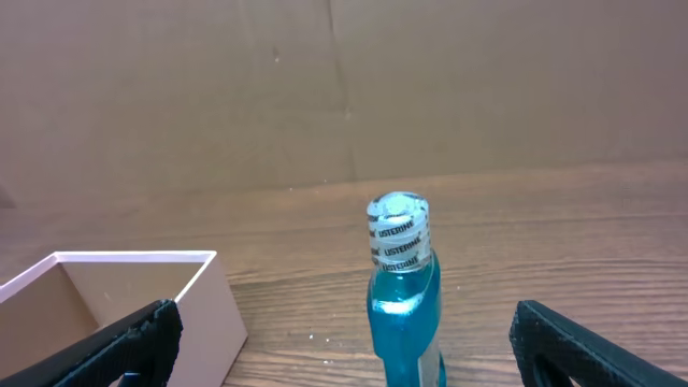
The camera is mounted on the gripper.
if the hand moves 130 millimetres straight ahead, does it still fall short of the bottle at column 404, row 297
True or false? false
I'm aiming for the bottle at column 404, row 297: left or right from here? right
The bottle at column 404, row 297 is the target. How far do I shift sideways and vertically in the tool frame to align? right 29 millimetres, down 39 millimetres
